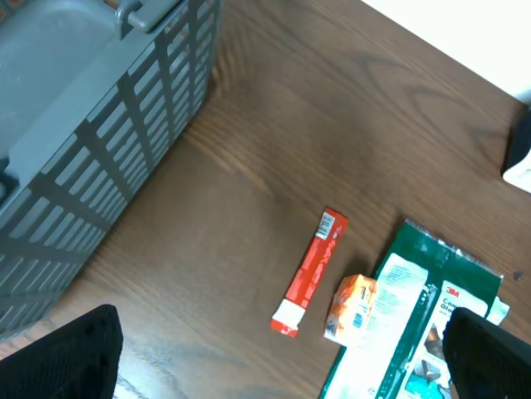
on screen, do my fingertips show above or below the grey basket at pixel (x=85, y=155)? Below.
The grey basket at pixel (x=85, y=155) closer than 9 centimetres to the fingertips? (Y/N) N.
